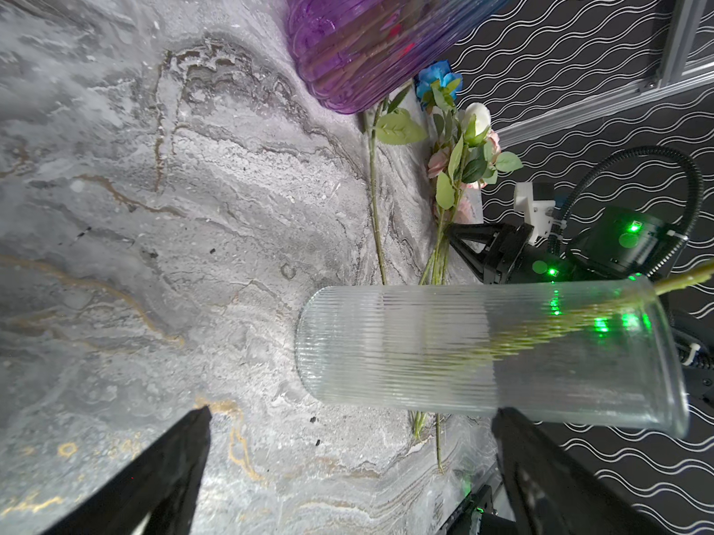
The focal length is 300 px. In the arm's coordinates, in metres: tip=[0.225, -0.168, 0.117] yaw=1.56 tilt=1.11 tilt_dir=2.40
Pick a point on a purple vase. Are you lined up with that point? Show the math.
Purple vase: at (363, 45)
Going straight down, the gripper lands at: (181, 391)
Offset right in the image ≈ 0.073 m
Offset up in the image ≈ 0.231 m
Image right, in the arm's axes = (cos(yaw), sin(yaw)) = (cos(1.56), sin(1.56)) = (0.011, 1.000)
Image up, in the arm's axes = (-sin(yaw), cos(yaw)) = (-1.000, 0.011)
Move = offset right × image right + offset up × image up = 0.073 × (0.011, 1.000) + 0.231 × (-1.000, 0.011) = (-0.230, 0.076) m
Target = tip + move = (0.225, -0.168) + (-0.230, 0.076) = (-0.005, -0.092) m
Distance to move = √((-0.230)² + 0.076²) = 0.242 m
Lined up (within 0.02 m)? 0.242 ≥ 0.02, so no
